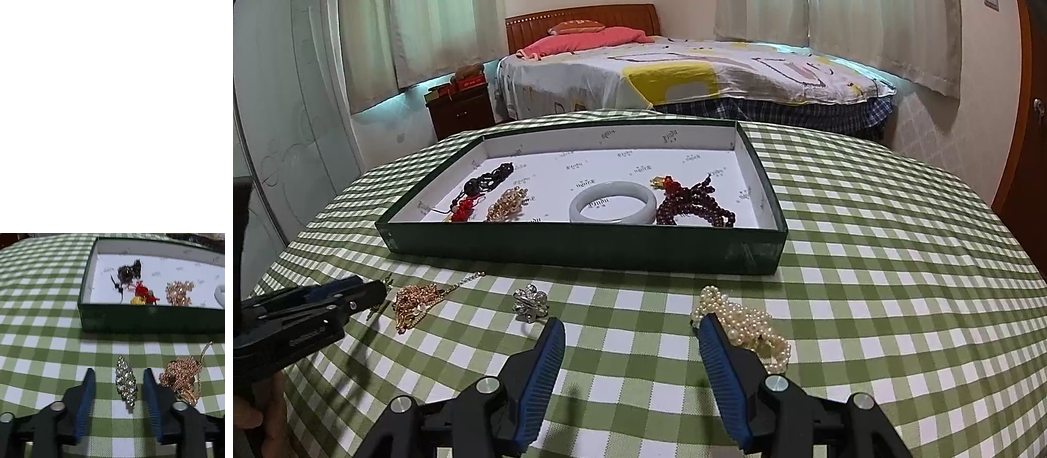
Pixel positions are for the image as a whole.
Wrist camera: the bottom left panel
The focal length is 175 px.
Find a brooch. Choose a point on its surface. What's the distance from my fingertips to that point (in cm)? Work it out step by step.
Where the fingertips would meet: at (119, 375), depth ≈ 13.1 cm
Brooch: at (126, 380), depth ≈ 12.6 cm
Forward = object depth - fingertip depth = 12.6 - 13.1 = -0.5 cm
Right of the fingertips ≈ 0.5 cm
Down from the fingertips ≈ 0.3 cm
Distance = sqrt(forward^2 + right^2 + down^2) = sqrt((-0.5)^2 + 0.5^2 + 0.3^2) = 0.8 cm
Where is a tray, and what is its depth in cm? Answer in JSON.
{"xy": [188, 322], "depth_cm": 15.9}
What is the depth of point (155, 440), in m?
0.100
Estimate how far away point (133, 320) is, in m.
0.155
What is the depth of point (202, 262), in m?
0.318
